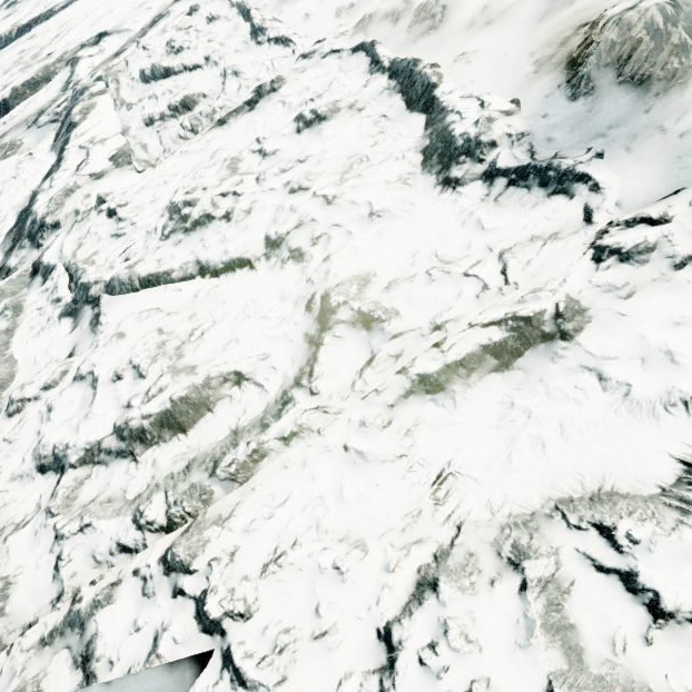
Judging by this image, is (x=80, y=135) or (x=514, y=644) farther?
(x=80, y=135)

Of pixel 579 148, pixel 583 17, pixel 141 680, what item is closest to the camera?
pixel 141 680

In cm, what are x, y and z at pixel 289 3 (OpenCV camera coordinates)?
(-127, -770, 803)

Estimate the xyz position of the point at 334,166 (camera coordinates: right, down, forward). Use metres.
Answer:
(-0.17, -2.48, 4.93)

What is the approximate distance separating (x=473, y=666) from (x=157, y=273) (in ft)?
17.9

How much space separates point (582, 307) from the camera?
9.71ft

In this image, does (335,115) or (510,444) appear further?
(335,115)

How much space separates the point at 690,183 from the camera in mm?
3150

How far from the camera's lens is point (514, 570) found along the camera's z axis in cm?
234

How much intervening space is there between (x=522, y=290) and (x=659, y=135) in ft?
6.40

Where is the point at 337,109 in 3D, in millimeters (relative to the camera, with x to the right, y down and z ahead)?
(-131, -3577, 5403)

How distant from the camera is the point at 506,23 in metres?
4.75

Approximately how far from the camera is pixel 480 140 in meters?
4.06

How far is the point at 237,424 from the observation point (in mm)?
3697

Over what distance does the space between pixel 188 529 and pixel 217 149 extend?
6112 mm

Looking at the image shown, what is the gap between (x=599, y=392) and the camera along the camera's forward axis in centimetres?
277

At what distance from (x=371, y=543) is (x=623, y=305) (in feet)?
9.10

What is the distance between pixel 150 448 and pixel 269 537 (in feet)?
6.13

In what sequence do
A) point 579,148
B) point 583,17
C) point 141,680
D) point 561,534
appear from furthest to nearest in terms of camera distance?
1. point 583,17
2. point 579,148
3. point 141,680
4. point 561,534

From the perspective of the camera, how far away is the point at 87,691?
265 centimetres

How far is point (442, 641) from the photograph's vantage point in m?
2.23

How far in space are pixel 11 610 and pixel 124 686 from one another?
1.89 metres

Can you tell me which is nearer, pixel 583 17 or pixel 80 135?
pixel 583 17
